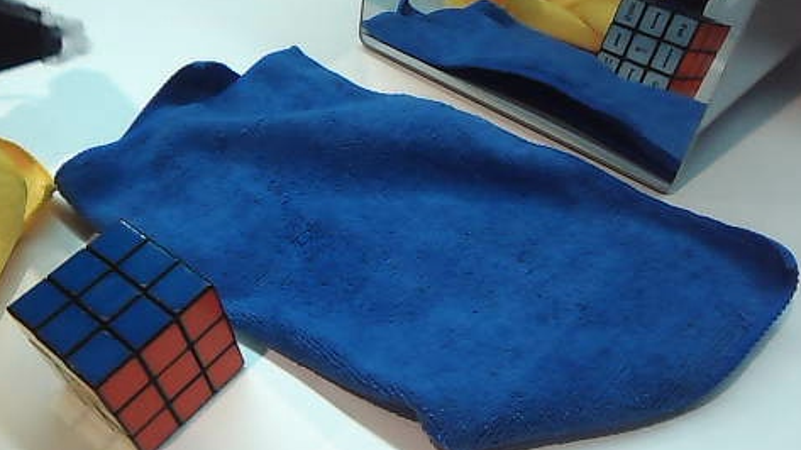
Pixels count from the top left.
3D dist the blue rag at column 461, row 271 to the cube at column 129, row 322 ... 14.4 cm
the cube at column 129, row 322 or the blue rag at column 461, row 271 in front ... the cube
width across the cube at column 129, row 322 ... 7.8 cm
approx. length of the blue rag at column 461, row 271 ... 30.0 cm
